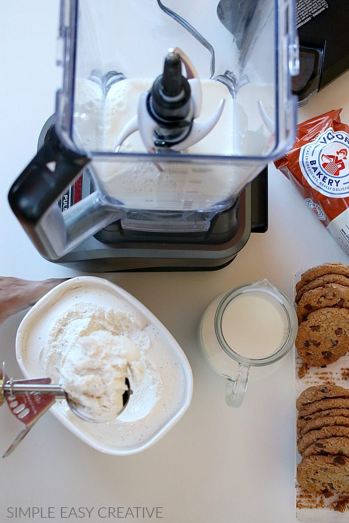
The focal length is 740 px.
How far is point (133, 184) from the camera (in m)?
0.654
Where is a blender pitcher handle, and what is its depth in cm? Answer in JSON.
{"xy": [45, 199], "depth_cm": 60.2}
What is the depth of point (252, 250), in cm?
87.2
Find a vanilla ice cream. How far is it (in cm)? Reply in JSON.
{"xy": [100, 359], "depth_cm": 67.9}
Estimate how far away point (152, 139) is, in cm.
63.4
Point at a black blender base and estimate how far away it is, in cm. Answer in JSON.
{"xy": [178, 249], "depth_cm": 73.7}
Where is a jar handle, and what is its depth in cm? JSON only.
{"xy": [237, 386], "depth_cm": 79.4}
